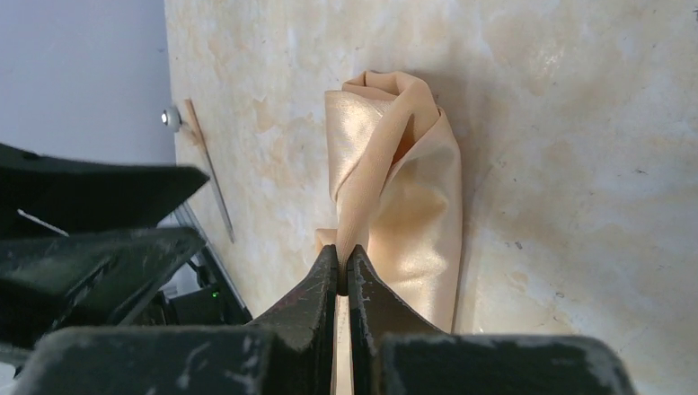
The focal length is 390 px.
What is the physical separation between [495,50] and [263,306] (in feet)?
1.142

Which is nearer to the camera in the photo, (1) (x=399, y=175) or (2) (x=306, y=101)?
(1) (x=399, y=175)

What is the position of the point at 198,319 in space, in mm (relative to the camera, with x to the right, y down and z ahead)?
(-182, 148, 471)

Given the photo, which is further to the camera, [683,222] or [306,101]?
[306,101]

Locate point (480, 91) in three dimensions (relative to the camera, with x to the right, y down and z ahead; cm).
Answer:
(5.1, -4.1, 15.0)

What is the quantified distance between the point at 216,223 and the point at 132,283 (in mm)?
335

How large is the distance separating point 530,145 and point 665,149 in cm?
4.0

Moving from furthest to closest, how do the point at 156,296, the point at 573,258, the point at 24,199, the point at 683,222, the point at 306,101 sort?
the point at 156,296, the point at 306,101, the point at 24,199, the point at 573,258, the point at 683,222

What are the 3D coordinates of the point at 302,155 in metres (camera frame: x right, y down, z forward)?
(-0.033, -0.030, 0.278)

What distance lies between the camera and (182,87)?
20.30 inches

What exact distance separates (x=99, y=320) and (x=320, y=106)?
16.5cm

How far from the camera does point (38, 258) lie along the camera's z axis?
0.152 m

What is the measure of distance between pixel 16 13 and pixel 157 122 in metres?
0.214

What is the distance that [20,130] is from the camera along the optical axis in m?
0.549

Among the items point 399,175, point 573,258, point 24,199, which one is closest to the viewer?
point 573,258

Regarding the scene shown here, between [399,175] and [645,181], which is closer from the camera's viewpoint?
[645,181]

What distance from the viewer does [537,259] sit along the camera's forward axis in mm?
142

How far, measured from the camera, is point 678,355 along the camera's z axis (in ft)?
0.361

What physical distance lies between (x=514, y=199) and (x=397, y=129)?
0.171ft

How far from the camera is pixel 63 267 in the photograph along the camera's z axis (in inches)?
6.24

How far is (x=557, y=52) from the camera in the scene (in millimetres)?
124

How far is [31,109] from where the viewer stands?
545mm

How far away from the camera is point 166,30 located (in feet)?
1.745
